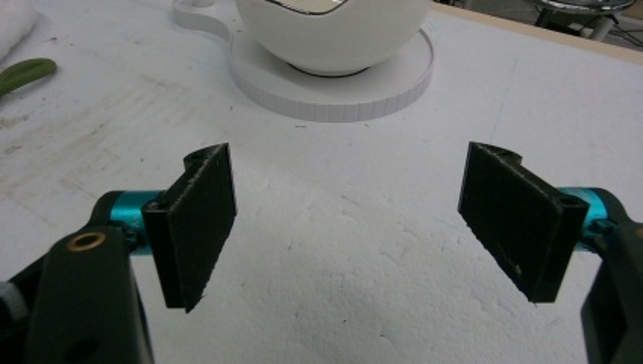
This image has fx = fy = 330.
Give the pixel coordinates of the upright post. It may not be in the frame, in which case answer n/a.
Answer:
n/a
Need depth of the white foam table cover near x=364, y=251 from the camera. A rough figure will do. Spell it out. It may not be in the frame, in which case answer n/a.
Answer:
Sixteen centimetres
